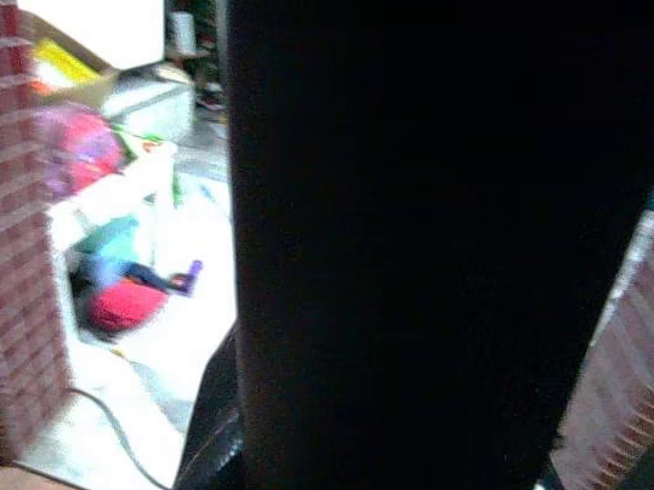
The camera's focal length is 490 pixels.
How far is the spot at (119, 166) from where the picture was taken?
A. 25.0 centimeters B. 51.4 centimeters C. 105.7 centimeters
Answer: C.
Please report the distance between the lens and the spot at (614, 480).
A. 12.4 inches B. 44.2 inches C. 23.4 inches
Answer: C.
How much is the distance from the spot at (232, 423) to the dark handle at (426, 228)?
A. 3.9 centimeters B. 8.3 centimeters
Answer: A.
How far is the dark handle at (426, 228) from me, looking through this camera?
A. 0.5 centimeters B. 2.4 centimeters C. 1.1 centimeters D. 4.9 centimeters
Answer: D.
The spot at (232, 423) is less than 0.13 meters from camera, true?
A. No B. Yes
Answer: B.
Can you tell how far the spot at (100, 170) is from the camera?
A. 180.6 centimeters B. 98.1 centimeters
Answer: B.
